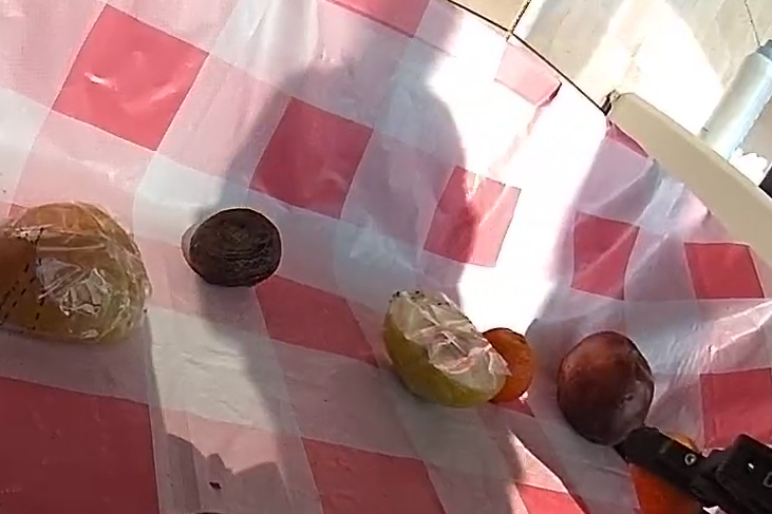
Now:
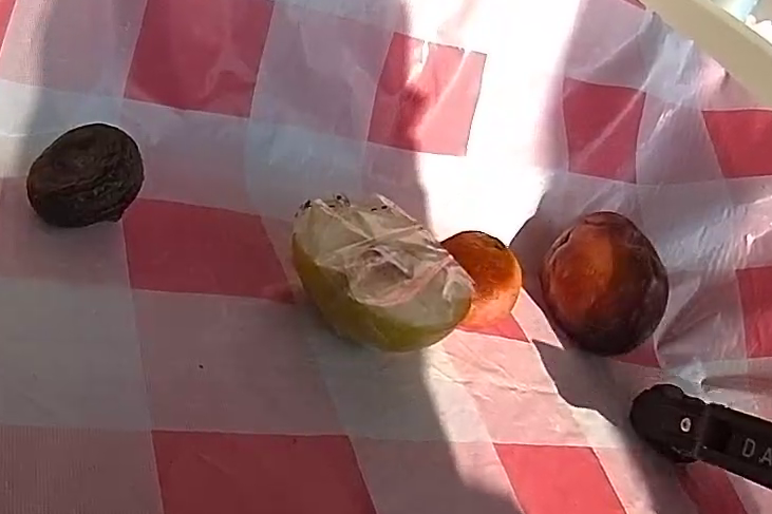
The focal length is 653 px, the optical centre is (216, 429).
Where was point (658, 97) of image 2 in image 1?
[649, 230]
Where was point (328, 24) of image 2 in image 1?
[409, 153]
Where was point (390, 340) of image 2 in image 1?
[453, 398]
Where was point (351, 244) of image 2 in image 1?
[427, 327]
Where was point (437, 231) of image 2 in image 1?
[476, 325]
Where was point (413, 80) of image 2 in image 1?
[464, 204]
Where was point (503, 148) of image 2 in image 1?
[523, 264]
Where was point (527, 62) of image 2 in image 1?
[550, 197]
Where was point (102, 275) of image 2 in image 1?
[248, 325]
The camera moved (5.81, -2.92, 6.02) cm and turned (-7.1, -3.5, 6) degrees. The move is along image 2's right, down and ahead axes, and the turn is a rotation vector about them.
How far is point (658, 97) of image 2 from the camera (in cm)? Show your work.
In image 1: (649, 230)
Lens distortion: too large to triangulate
Depth by eye: about 26.6 cm
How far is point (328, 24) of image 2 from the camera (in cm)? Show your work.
In image 1: (409, 153)
Lens distortion: too large to triangulate
Depth by eye: about 23.5 cm
